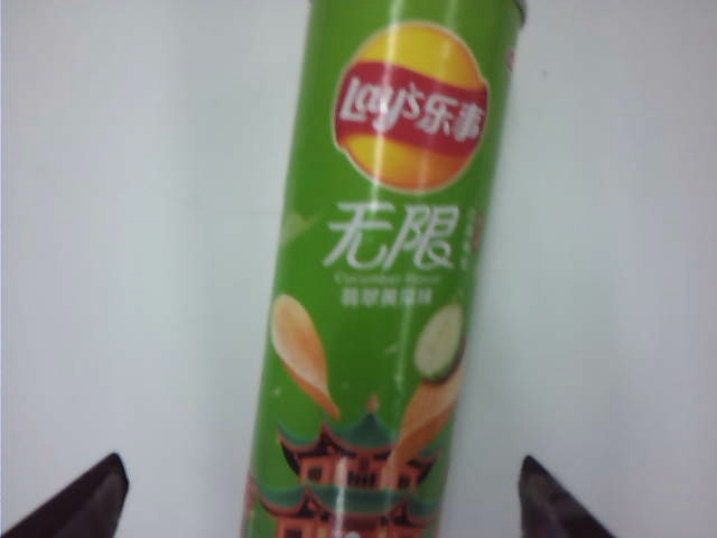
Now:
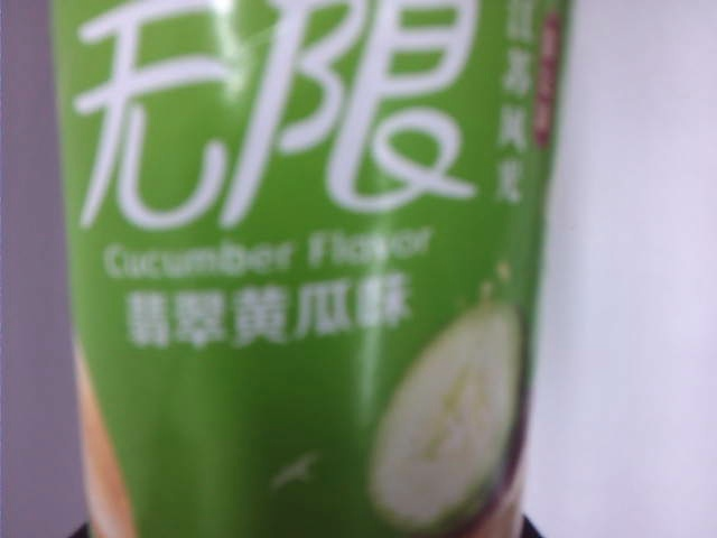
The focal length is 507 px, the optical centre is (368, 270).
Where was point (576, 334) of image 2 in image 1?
[568, 231]
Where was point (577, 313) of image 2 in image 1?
[567, 198]
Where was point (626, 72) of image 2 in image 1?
out of view
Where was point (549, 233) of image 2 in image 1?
[515, 81]
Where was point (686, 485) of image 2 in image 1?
out of view
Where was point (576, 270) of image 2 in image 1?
[559, 133]
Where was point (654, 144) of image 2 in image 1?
out of view
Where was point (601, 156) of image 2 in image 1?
out of view
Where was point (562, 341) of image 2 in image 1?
[550, 244]
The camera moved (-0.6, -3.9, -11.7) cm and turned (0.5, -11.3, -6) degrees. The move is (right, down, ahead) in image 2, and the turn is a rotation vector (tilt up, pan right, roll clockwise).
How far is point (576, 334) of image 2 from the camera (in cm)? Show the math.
Match in image 1: (568, 231)
Lens distortion: small
Corrected for the turn = (568, 231) rotated by (-0.5, 11.3, 6) degrees = (698, 260)
Shift in x = 698 - 576 = 122 px
Pixels from centre = 698 - 368 = 330 px
Depth = (focal length * move right - pixels from centre * move ahead) / shift = (507 * (-0.6) - 330 * (-11.7)) / 122 = (-304.2 - (-3861)) / 122 = 3556.8 / 122 = 29.2 cm
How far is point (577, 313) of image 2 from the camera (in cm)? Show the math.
Match in image 1: (567, 198)
Lens distortion: small
Corrected for the turn = (567, 198) rotated by (-0.5, 11.3, 6) degrees = (701, 224)
Shift in x = 701 - 577 = 124 px
Pixels from centre = 701 - 368 = 333 px
Depth = (focal length * move right - pixels from centre * move ahead) / shift = (507 * (-0.6) - 333 * (-11.7)) / 124 = (-304.2 - (-3896.1)) / 124 = 3591.9 / 124 = 29.0 cm
